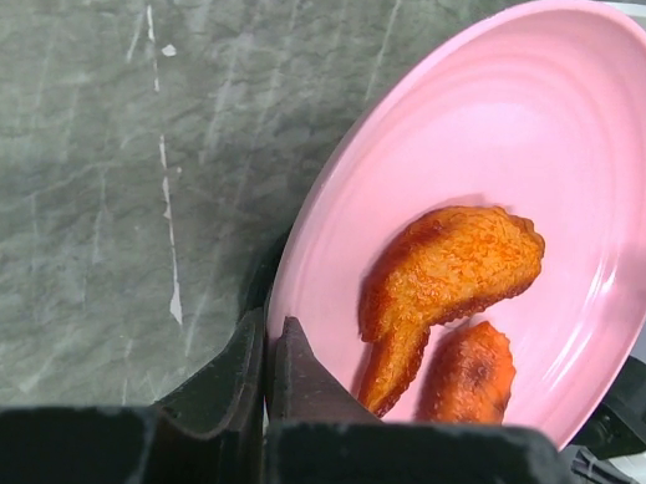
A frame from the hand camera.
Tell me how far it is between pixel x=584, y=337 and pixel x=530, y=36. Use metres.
I get 0.151 m.

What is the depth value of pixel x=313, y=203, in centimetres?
The camera is 11.8 cm from pixel x=313, y=203.

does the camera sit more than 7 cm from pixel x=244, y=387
Yes.

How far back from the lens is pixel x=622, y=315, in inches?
Roughly 9.1 in.

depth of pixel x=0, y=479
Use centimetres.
Somewhere near 2.9 cm.

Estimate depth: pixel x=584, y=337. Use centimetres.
Close to 23.7 cm.

